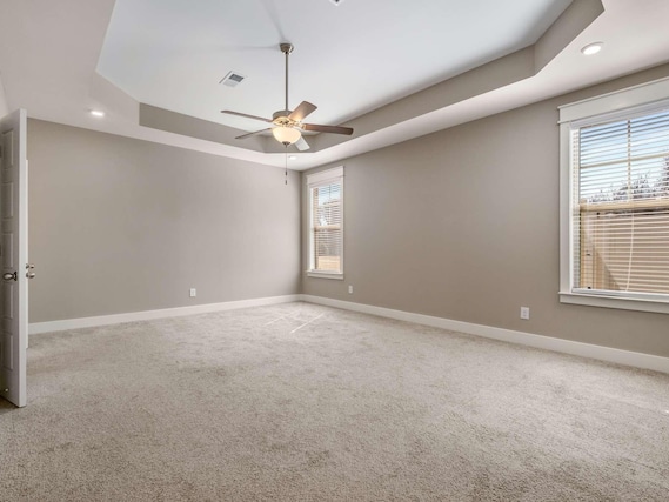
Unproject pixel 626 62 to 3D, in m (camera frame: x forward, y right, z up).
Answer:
(2.91, 2.46, 1.59)

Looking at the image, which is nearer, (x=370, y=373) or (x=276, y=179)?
(x=370, y=373)

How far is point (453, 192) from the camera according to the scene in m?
4.44

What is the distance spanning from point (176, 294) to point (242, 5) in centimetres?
408

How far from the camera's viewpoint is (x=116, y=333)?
13.9 feet

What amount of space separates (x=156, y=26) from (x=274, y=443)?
3267 millimetres

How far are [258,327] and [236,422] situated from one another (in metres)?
2.52

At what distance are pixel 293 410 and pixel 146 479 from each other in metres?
0.89

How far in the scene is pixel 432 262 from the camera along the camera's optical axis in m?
4.69

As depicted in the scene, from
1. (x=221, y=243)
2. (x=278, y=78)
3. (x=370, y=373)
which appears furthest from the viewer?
(x=221, y=243)

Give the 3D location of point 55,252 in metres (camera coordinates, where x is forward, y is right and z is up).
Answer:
(4.37, -3.47, -0.01)

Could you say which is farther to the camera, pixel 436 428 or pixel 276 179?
pixel 276 179

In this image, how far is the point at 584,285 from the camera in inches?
134

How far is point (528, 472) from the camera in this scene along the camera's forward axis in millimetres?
1629

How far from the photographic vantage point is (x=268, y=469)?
5.44 feet

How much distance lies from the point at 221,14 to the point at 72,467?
312 centimetres

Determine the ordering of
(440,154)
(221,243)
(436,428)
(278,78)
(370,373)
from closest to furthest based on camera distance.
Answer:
(436,428), (370,373), (278,78), (440,154), (221,243)

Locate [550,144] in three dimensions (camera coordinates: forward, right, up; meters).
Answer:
(3.58, 2.24, 1.11)

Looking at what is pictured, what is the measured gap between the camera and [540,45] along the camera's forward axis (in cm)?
305

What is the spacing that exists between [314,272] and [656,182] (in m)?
4.90

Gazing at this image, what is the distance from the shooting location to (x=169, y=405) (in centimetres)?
235

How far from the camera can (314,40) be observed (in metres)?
3.10

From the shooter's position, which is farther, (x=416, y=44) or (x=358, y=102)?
(x=358, y=102)
